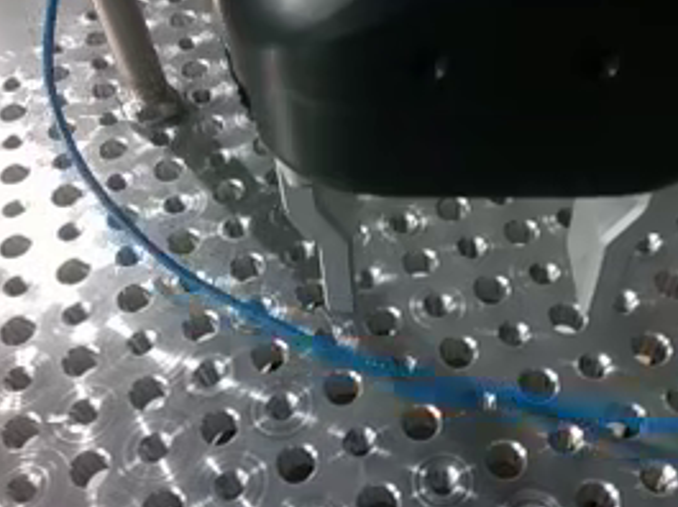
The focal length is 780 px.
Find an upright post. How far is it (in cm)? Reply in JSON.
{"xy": [116, 14], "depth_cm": 20.9}
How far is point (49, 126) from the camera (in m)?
0.238
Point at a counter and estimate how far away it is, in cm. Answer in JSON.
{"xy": [16, 464], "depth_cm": 17.1}
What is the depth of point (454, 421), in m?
0.173
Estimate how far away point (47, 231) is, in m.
0.212
